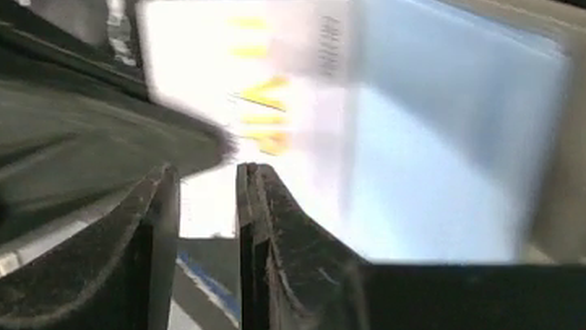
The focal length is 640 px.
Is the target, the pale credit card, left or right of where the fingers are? right
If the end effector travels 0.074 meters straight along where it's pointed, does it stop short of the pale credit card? nope
